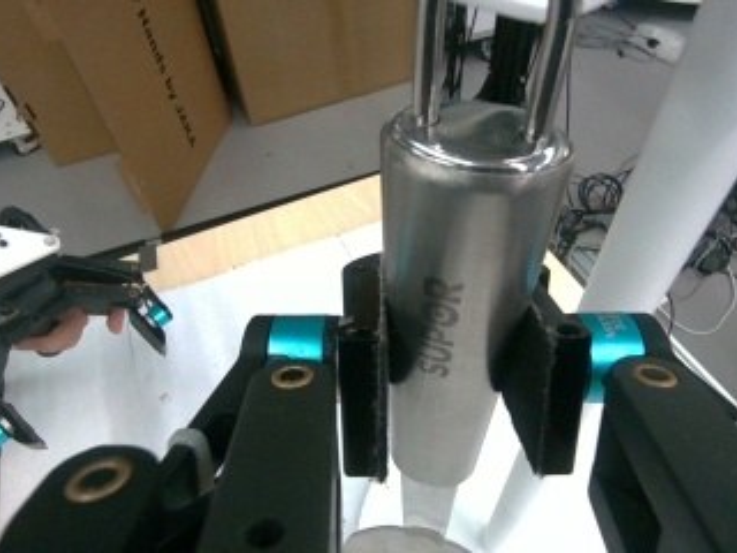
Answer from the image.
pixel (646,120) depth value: 171 cm
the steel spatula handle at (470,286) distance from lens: 8 cm
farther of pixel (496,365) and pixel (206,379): pixel (206,379)
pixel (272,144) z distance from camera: 176 cm
